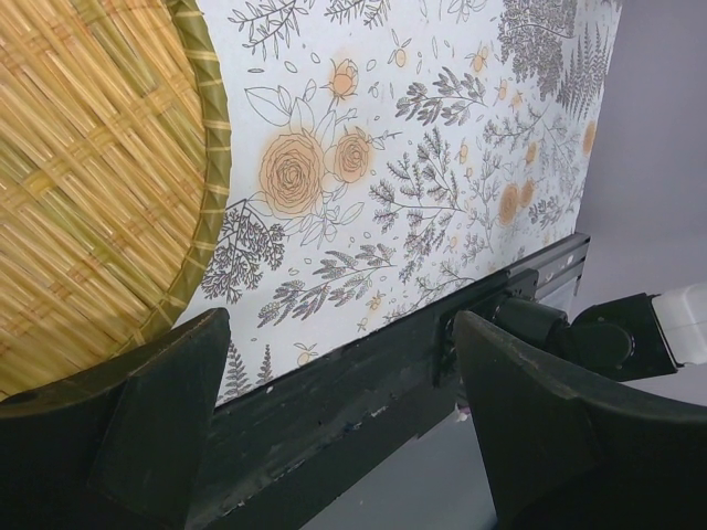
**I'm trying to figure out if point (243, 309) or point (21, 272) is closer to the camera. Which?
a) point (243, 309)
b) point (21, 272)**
b

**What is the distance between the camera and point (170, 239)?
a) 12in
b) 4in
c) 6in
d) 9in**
c

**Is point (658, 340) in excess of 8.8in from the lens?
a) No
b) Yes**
b

